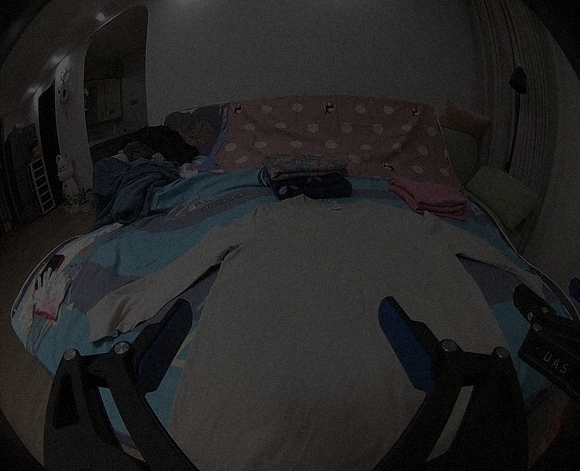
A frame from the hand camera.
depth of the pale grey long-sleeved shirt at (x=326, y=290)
It's 0.309 metres away.
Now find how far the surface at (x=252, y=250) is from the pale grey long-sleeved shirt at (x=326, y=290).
Estimated: 0.153 metres.
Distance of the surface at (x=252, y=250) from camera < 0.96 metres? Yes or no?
Yes.
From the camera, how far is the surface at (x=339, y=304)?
Somewhere near 0.285 metres.
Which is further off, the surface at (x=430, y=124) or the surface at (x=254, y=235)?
the surface at (x=430, y=124)
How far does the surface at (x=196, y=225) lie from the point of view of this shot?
Depth: 0.652 metres.
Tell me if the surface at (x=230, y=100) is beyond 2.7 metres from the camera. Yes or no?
No.
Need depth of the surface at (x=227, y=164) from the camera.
Maybe 1.130 metres.
